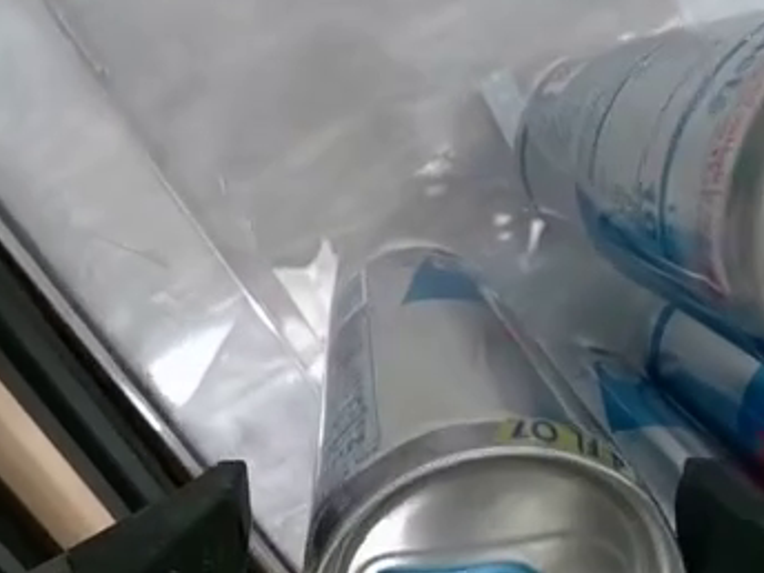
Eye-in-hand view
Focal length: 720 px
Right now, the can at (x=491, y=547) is 1.4 centimetres from the gripper tips.
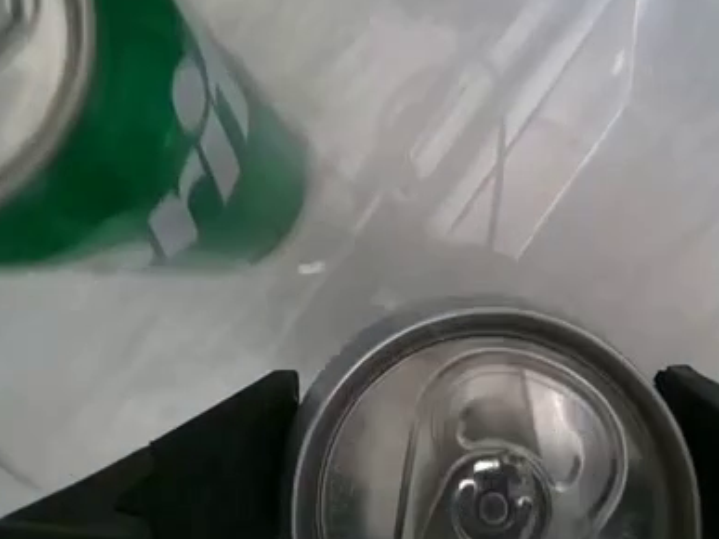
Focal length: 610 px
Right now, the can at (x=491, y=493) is 2.7 centimetres from the gripper tips.
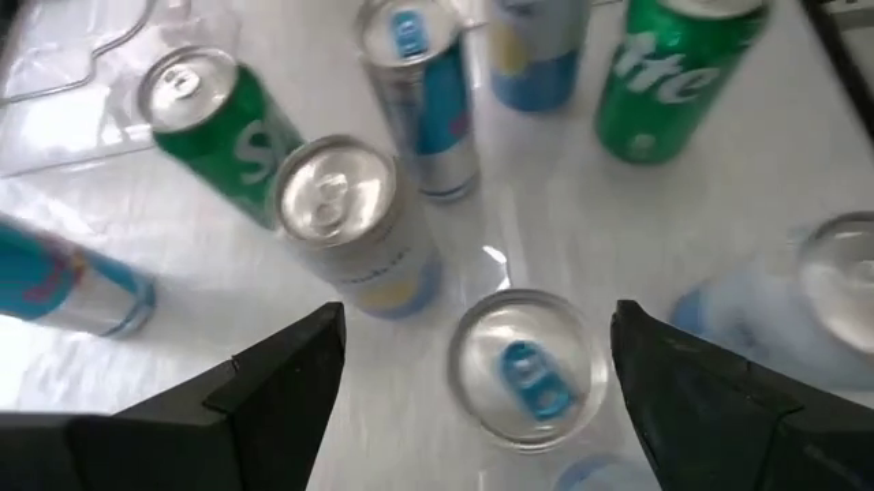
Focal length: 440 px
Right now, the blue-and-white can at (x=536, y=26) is 21.3 centimetres from the gripper tips.
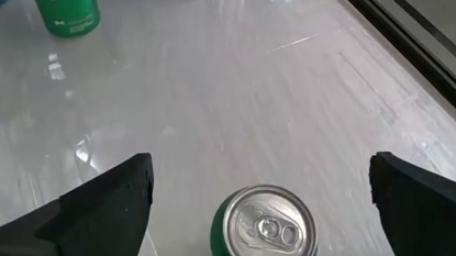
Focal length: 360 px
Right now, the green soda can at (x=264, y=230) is 10.9 centimetres from the gripper tips.
